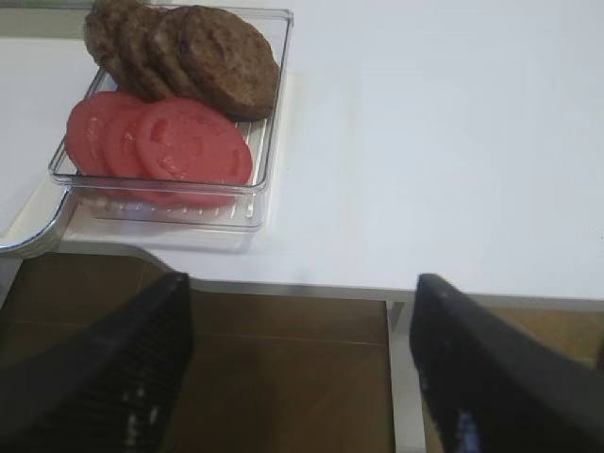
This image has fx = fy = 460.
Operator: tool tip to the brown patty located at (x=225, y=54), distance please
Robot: Distance from the claw tips to the brown patty located at (x=225, y=54) is estimated at 270 millimetres.
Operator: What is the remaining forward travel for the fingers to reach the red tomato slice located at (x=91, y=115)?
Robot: The forward distance from the fingertips along the gripper's pointing direction to the red tomato slice located at (x=91, y=115) is 196 millimetres.
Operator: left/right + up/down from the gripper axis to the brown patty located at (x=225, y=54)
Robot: Aligning the claw with the brown patty located at (x=225, y=54) in gripper coordinates takes 57 millimetres left and 51 millimetres up.
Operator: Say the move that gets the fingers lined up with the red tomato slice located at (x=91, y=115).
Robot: The planar move that aligns the end effector with the red tomato slice located at (x=91, y=115) is 135 millimetres left and 16 millimetres up.
